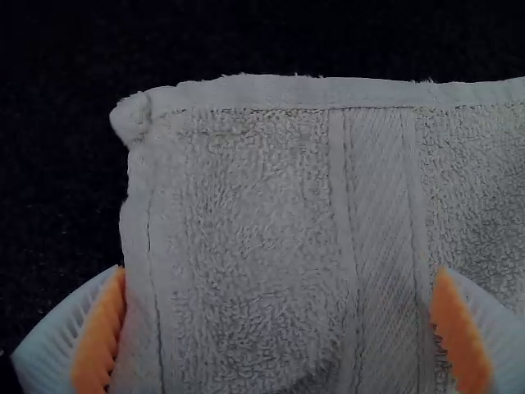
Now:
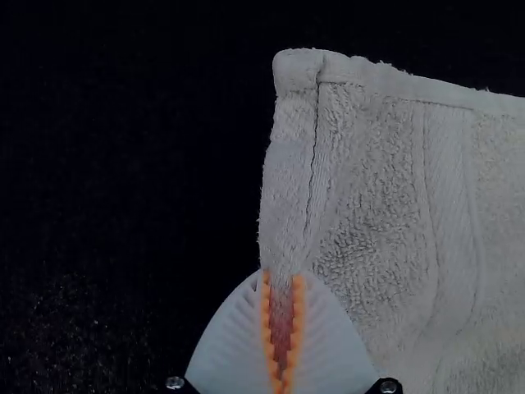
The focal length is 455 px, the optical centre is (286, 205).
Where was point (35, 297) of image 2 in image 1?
out of view
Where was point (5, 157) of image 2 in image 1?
out of view
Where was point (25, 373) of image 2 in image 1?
out of view
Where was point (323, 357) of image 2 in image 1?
out of view
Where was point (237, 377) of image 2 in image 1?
out of view
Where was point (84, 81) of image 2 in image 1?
out of view
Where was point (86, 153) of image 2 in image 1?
out of view
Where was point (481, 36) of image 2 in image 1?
out of view
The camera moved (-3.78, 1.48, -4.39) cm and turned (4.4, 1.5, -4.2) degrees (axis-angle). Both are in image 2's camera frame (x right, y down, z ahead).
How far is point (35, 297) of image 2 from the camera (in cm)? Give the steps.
In image 1: out of view, so can't triangulate
Estimated depth ≈ 13.4 cm
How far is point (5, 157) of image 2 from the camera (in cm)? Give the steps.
In image 1: out of view, so can't triangulate
Estimated depth ≈ 14.1 cm
